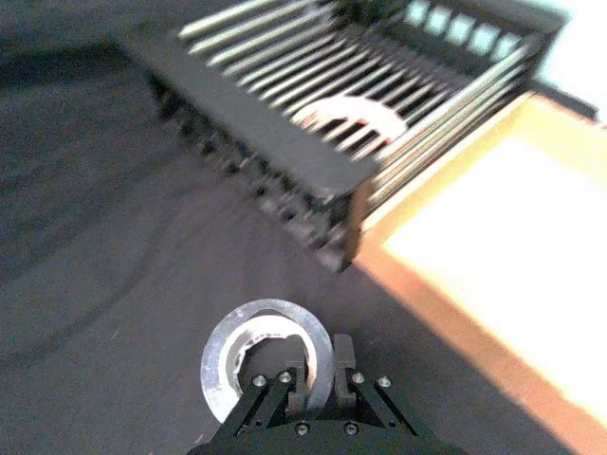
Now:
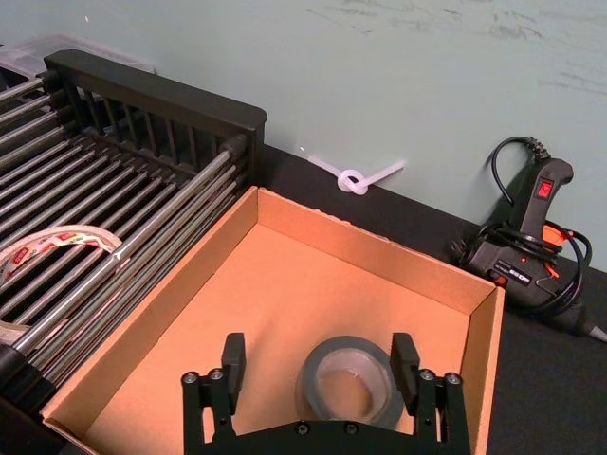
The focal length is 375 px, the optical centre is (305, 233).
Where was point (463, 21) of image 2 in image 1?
out of view
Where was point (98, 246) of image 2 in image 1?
[366, 124]
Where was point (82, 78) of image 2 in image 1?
out of view
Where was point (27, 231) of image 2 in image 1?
[308, 102]
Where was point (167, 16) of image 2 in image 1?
out of view
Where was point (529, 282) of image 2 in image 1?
out of view
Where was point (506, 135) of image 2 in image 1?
out of view
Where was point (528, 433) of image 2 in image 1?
out of view
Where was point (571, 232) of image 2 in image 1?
out of view
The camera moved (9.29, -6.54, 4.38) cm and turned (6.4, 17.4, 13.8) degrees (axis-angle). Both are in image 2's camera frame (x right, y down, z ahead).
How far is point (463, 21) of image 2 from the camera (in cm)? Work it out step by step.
Same point in image 1: out of view, so can't triangulate
Depth ≈ 25.4 cm
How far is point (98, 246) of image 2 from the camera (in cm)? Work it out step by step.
Same point in image 1: (366, 124)
Lens distortion: small
With the camera's turn undone = (366, 124) rotated by (-6.4, -17.4, -13.8) degrees = (230, 170)
Disparity in x = 230 − 98 = 132 px
Pixels from centre = 230 − 305 = -75 px
Depth = (focal length × move right − pixels from centre × move ahead) / disparity = (375 × 9.29 − (-75) × 4.38) / 132 = (3483.75 − (-328.5)) / 132 = 3812.25 / 132 = 28.9 cm
